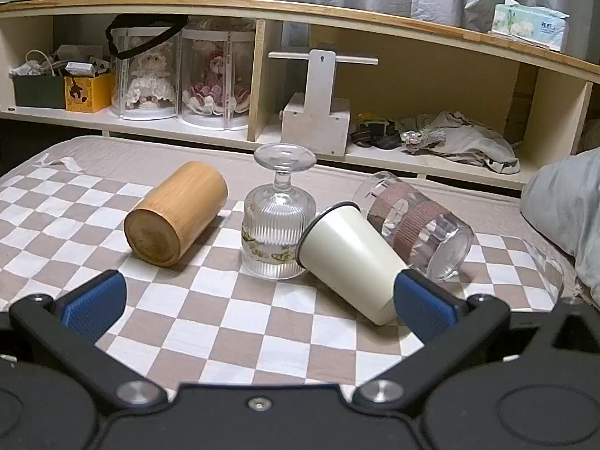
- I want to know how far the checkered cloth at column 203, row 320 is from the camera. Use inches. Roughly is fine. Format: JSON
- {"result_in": 14}
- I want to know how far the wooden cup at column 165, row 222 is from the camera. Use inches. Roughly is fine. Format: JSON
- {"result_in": 16}
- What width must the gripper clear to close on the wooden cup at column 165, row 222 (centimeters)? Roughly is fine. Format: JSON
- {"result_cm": 7}
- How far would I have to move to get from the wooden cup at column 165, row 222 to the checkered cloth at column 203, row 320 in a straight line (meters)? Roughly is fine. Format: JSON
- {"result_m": 0.10}
